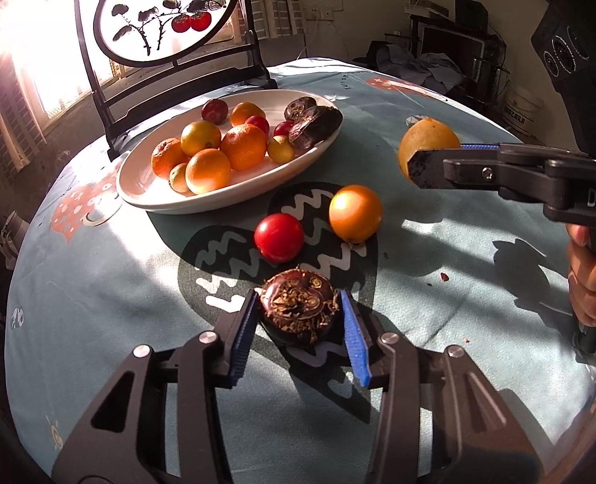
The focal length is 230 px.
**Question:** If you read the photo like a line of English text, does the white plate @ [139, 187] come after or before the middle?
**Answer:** Before

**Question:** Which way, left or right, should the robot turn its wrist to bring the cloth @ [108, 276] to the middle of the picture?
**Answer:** Left

